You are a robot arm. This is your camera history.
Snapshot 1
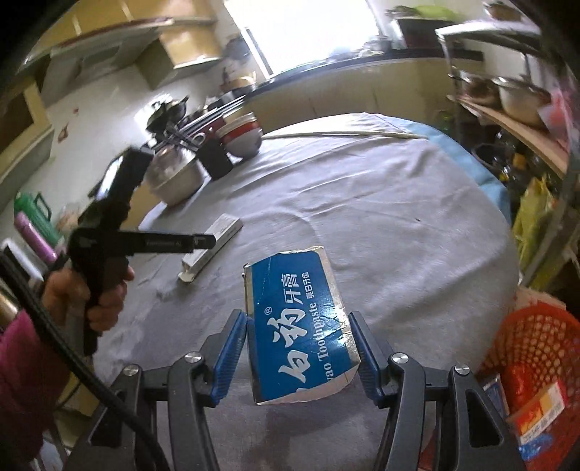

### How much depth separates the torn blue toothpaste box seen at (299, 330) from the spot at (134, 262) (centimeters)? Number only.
32.6

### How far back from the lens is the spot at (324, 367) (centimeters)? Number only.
9.0

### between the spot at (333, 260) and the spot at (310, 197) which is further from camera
spot at (310, 197)

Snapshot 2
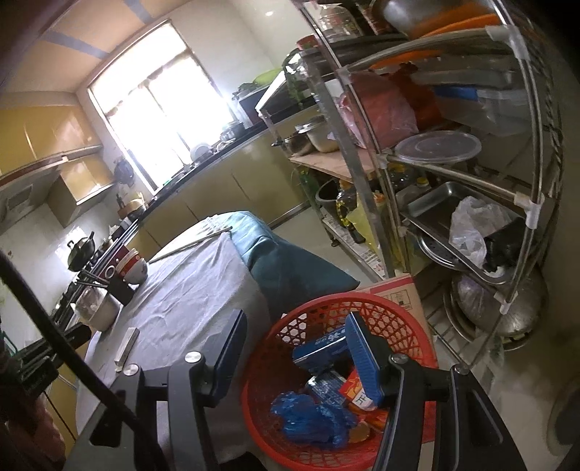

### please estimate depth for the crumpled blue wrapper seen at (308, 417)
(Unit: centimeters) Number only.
19.7

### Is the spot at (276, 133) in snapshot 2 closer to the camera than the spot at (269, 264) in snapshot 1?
no

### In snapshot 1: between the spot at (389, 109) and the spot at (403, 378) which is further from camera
spot at (389, 109)

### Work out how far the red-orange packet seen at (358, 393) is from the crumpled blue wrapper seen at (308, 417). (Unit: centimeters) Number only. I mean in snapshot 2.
7.1

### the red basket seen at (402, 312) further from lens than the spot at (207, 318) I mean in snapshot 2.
no

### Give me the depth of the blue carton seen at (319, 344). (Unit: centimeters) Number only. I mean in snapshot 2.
29.6

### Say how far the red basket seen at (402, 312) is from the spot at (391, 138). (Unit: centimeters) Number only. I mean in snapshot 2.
39.3

